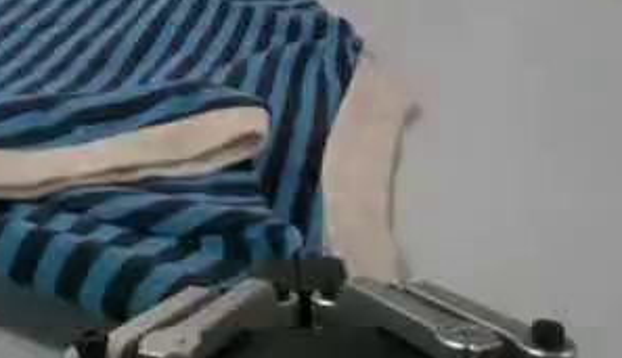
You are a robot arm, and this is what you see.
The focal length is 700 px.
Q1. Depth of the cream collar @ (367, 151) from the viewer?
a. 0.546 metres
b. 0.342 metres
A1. b

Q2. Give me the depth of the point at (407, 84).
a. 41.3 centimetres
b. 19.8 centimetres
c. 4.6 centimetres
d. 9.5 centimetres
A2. a

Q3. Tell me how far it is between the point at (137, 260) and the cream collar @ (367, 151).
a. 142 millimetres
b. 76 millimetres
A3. a

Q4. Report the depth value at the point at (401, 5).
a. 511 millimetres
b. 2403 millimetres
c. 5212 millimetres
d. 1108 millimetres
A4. a

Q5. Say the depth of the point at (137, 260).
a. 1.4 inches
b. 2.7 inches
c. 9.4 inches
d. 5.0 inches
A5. c

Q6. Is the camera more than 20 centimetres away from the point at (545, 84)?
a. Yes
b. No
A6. a

